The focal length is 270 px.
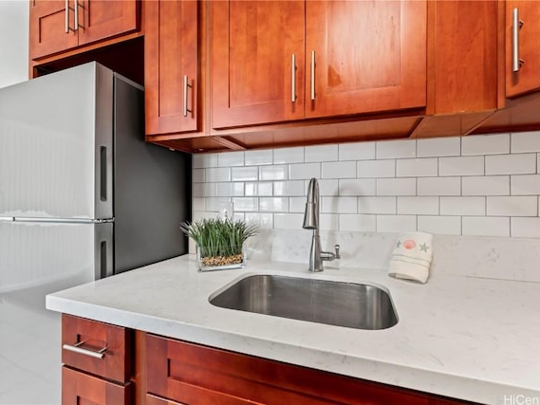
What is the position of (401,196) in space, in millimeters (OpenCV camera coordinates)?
(548, -23, 1092)

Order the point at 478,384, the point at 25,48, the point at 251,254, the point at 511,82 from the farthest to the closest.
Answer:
the point at 25,48 → the point at 251,254 → the point at 511,82 → the point at 478,384

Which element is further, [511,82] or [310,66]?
[310,66]

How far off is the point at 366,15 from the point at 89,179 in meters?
1.13

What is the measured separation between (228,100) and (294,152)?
0.41 meters

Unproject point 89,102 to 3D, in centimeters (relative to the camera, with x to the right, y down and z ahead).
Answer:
(-69, -38, 105)

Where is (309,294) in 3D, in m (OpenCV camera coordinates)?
(0.16, 0.37, 1.07)

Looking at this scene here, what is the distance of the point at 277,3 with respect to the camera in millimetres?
926

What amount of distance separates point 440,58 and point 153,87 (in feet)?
3.45

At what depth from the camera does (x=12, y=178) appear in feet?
4.05

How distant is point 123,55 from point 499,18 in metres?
1.53

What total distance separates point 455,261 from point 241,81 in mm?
1059

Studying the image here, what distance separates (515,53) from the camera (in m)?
0.65

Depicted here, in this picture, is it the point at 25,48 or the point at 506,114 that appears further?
the point at 25,48

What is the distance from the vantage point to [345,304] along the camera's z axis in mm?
1015

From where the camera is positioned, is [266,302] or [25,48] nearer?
[266,302]

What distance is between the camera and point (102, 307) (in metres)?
0.76

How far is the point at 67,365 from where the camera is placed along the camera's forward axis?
833 millimetres

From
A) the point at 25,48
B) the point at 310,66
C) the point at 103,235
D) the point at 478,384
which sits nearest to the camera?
the point at 478,384

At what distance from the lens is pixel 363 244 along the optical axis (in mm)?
1134

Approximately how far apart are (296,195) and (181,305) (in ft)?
2.33

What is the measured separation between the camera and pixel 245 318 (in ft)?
2.19

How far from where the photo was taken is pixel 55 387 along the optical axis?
1050 mm
